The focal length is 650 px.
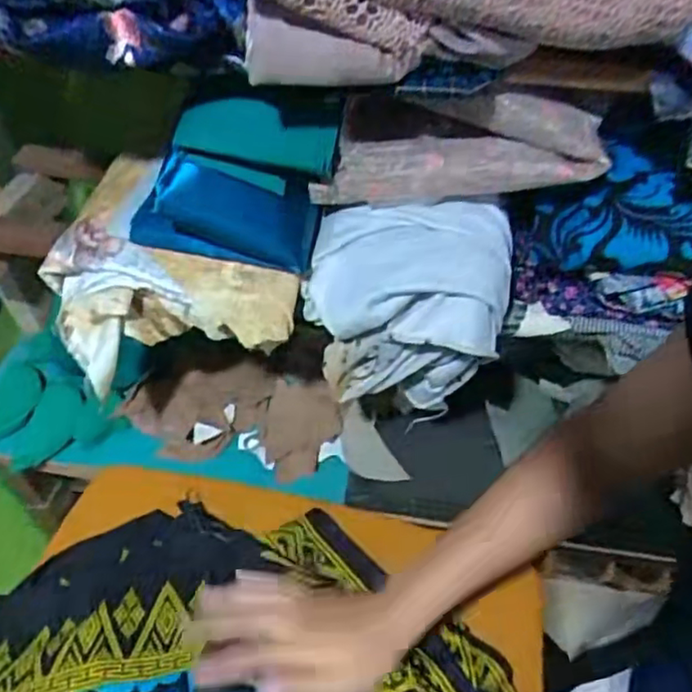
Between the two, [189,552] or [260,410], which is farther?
[260,410]

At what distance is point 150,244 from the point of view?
0.614m

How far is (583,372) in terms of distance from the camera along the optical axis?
2.860 ft

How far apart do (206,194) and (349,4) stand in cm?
20.9

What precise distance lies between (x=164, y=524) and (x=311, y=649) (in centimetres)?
26.0

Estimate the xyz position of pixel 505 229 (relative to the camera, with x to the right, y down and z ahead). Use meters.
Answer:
(0.146, -0.106, 0.595)

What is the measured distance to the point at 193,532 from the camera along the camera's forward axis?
621 millimetres

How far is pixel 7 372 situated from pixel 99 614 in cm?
48.7

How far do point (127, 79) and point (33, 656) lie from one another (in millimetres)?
469

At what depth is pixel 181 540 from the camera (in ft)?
2.041

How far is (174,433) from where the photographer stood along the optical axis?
823 millimetres

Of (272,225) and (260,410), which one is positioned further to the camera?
(260,410)

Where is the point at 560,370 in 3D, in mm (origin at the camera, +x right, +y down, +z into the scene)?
(288, 33, 876)

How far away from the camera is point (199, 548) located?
608 millimetres

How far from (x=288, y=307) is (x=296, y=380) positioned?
27.4cm

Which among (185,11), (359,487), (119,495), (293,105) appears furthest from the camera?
(359,487)

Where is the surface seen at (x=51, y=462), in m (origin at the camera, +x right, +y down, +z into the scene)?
(-0.372, 0.148, 0.827)

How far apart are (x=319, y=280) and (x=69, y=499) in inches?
26.36

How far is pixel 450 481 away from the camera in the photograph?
784 millimetres

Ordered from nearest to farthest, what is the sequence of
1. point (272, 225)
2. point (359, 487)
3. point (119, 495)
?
1. point (272, 225)
2. point (119, 495)
3. point (359, 487)

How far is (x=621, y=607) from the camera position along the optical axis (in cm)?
55.2

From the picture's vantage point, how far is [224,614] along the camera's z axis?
18.16 inches

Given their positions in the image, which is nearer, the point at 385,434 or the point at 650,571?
the point at 650,571
